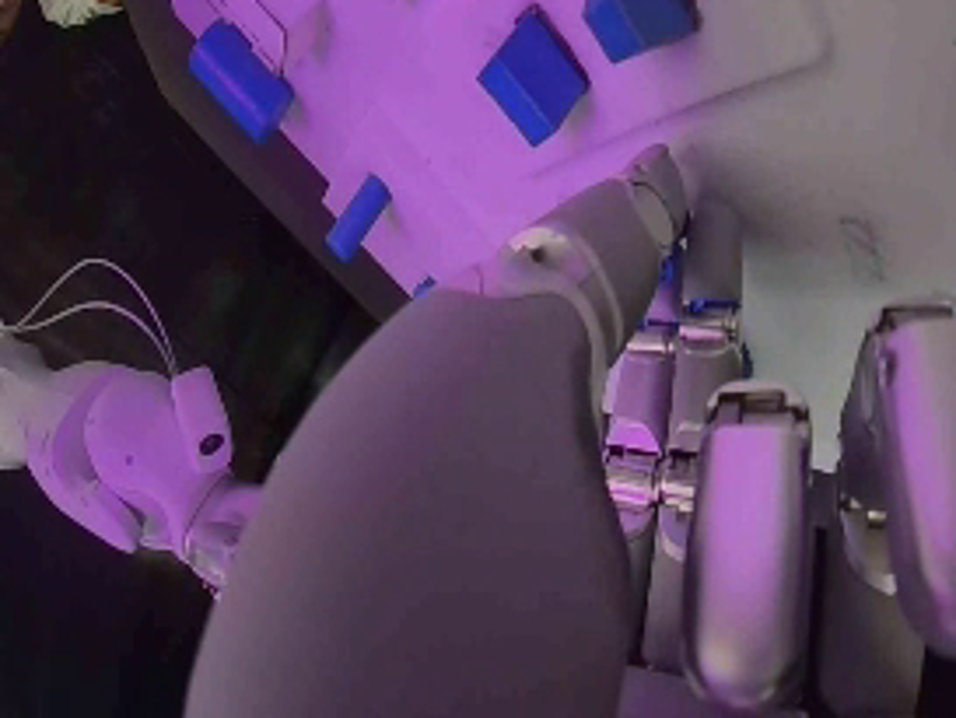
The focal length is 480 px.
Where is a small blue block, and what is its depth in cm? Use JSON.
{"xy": [530, 75], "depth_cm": 10.4}
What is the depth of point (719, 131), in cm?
10.8
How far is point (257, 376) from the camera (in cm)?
133.0
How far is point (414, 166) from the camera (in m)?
0.21
